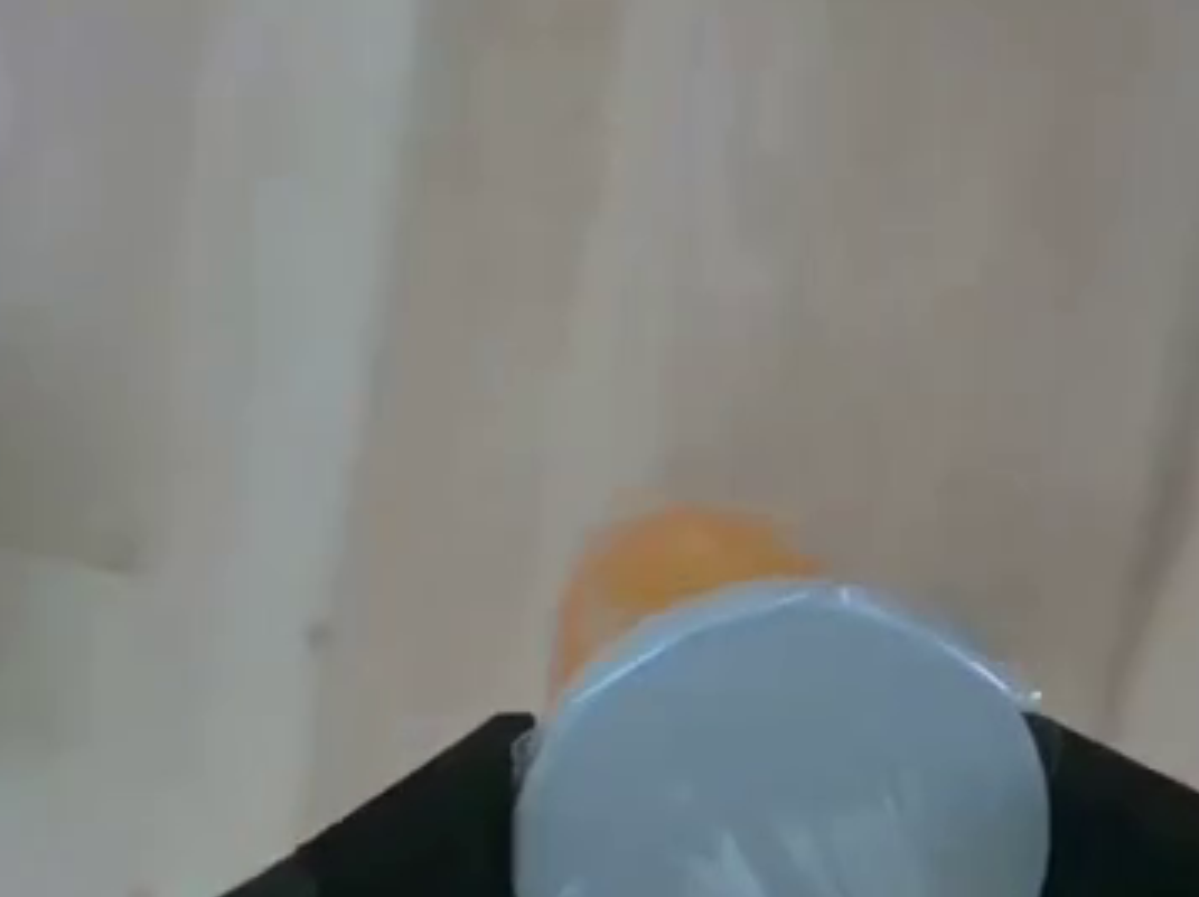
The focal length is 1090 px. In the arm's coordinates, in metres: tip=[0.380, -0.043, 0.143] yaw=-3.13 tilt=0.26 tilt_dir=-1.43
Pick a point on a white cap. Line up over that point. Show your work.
White cap: pixel (780, 804)
Spot straight below the gripper: (774, 767)
Error right in the picture ≈ 0.000 m
Error up in the picture ≈ 0.001 m
Picture right, in the arm's axes = (cos(yaw), sin(yaw)) = (cos(-3.13), sin(-3.13)) = (-1.000, -0.012)
Picture up, in the arm's axes = (-sin(yaw), cos(yaw)) = (0.012, -1.000)
Move = error right × picture right + error up × picture up = 0.000 × (-1.000, -0.012) + 0.001 × (0.012, -1.000) = (0.000, -0.001) m
New position = tip + move = (0.380, -0.043) + (0.000, -0.001) = (0.380, -0.044) m
Distance to move = √(0.000² + (-0.001)²) = 0.001 m
Lined up before the move (within 0.02 m)? 0.001 < 0.02, so yes
